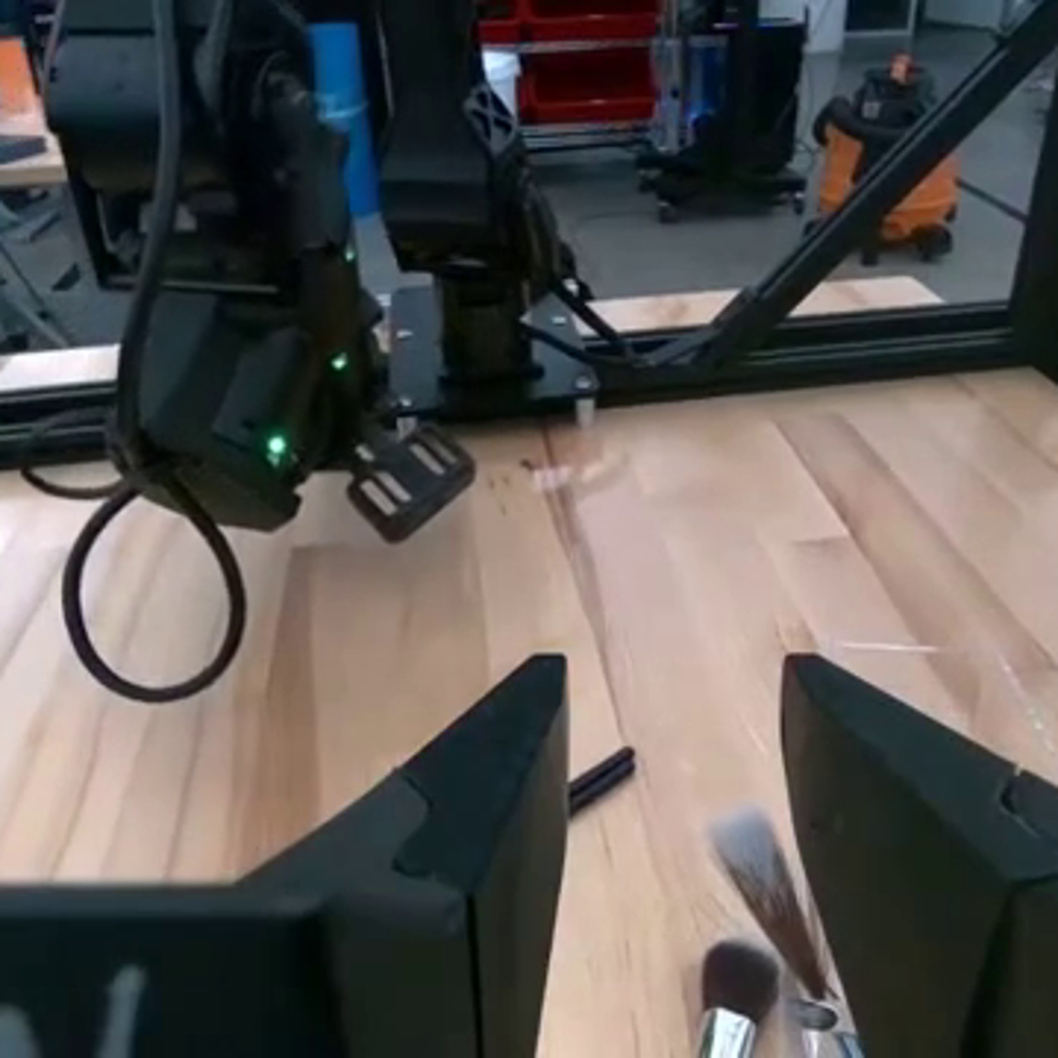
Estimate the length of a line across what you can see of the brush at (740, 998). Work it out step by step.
Actual span ≈ 2.0 cm
Edges: (703, 997), (773, 1000)
Span in pixels = √((773 − 703)² + (1000 − 997)²) = 70 px
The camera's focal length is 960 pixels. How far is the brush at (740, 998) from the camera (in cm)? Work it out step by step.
Depth = focal length × actual span ÷ span in pixels = 960 × 2.0 ÷ 70 = 27.4 cm
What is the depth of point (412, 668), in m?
0.404
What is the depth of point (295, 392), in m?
0.333
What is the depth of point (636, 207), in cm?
375.4
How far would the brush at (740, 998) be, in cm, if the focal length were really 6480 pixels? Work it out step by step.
Depth = focal length × actual span ÷ span in pixels = 6480 × 2.0 ÷ 70 = 185.1 cm
